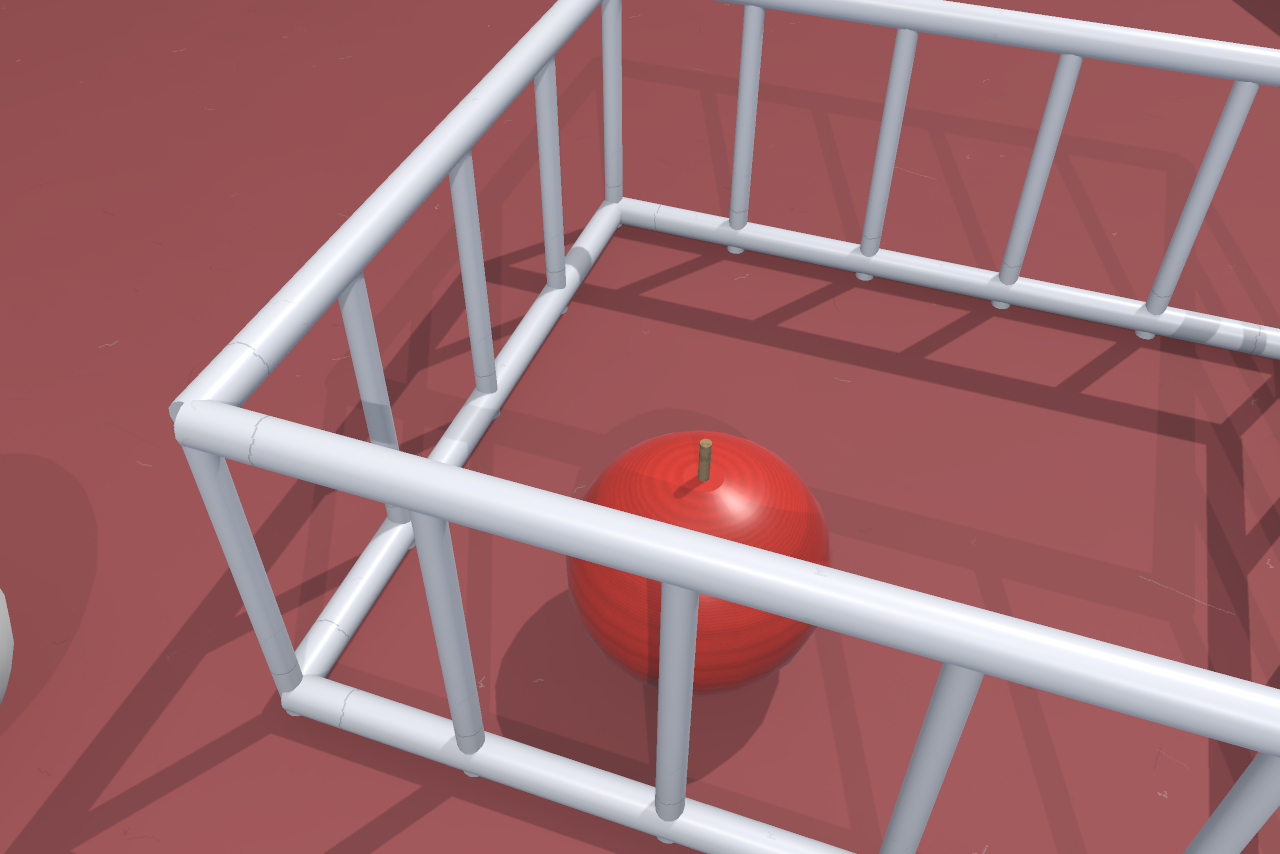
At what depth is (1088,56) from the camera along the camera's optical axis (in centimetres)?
30.7

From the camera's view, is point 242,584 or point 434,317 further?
point 434,317

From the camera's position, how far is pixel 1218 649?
0.274 m

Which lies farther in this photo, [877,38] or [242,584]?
[877,38]

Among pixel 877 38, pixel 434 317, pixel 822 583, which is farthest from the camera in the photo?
pixel 877 38

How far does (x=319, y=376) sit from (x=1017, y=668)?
243mm

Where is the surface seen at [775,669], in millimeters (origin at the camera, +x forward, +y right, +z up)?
(246, 30, -53)

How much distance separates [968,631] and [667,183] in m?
0.289

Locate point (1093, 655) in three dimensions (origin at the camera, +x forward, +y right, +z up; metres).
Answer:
(0.159, 0.064, -0.032)

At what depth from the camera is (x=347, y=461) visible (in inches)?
7.33

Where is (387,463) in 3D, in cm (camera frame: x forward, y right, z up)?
(18.5, -4.1, -0.6)

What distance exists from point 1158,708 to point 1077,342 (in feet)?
0.728

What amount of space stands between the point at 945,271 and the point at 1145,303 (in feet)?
0.203

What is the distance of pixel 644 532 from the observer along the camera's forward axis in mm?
175

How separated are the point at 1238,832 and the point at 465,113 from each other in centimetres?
21.3

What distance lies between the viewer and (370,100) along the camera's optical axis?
1.532ft

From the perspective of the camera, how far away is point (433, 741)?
9.62 inches

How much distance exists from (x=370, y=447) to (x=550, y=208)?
6.54 inches

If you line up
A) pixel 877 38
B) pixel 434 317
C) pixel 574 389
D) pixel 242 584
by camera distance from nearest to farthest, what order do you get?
pixel 242 584 < pixel 574 389 < pixel 434 317 < pixel 877 38

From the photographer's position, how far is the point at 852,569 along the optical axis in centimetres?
29.1

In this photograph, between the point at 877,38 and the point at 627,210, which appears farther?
the point at 877,38

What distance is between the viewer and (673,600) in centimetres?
18.0

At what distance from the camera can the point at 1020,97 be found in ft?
1.547
